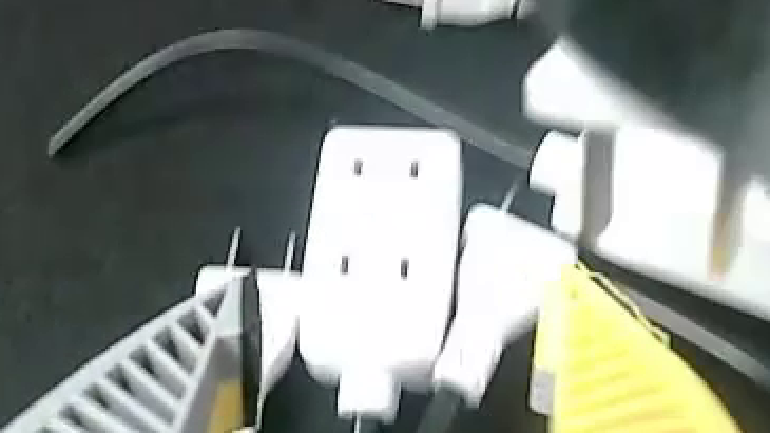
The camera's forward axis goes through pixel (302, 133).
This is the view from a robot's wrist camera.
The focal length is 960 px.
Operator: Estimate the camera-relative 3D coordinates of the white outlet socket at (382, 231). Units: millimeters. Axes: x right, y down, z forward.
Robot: 17, 21, 200
